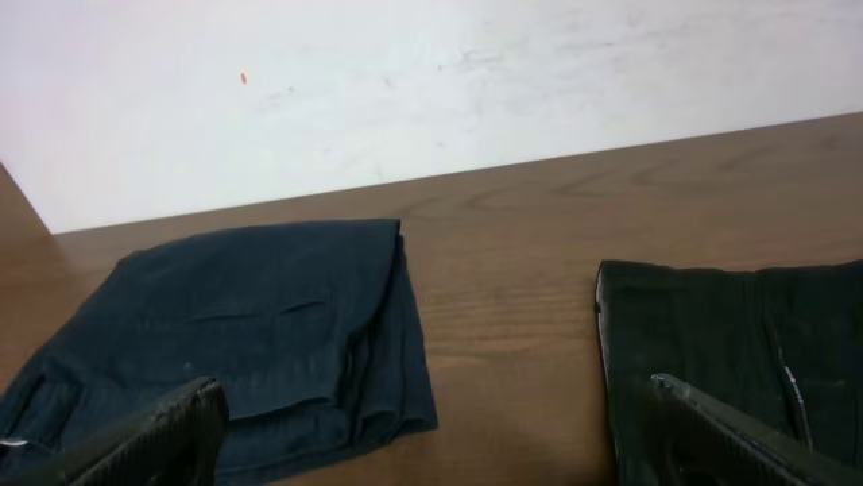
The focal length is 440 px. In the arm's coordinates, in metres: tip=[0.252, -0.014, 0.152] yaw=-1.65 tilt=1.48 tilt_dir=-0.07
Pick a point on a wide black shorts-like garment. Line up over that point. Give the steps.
Wide black shorts-like garment: pixel (735, 353)
Spot straight below the gripper: below the picture
Error right in the picture ≈ 0.176 m
Error up in the picture ≈ 0.136 m
Picture right, in the arm's axes = (cos(yaw), sin(yaw)) = (cos(-1.65), sin(-1.65)) = (-0.079, -0.997)
Picture up, in the arm's axes = (-sin(yaw), cos(yaw)) = (0.997, -0.079)
Move = error right * picture right + error up * picture up = 0.176 * (-0.079, -0.997) + 0.136 * (0.997, -0.079) = (0.122, -0.186) m
New position = tip + move = (0.252, -0.014) + (0.122, -0.186) = (0.374, -0.200) m
Length of the move = sqrt(0.122^2 + (-0.186)^2) = 0.222 m
Lined up before moving (within 0.02 m)? 0.222 >= 0.02, so no
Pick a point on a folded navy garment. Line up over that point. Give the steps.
Folded navy garment: pixel (256, 324)
Spot straight below the gripper: below the picture
Error right in the picture ≈ -0.139 m
Error up in the picture ≈ 0.168 m
Picture right, in the arm's axes = (cos(yaw), sin(yaw)) = (cos(-1.65), sin(-1.65)) = (-0.079, -0.997)
Picture up, in the arm's axes = (-sin(yaw), cos(yaw)) = (0.997, -0.079)
Move = error right * picture right + error up * picture up = -0.139 * (-0.079, -0.997) + 0.168 * (0.997, -0.079) = (0.178, 0.125) m
New position = tip + move = (0.252, -0.014) + (0.178, 0.125) = (0.430, 0.111) m
Length of the move = sqrt(0.178^2 + 0.125^2) = 0.218 m
Lined up before moving (within 0.02 m)? 0.218 >= 0.02, so no
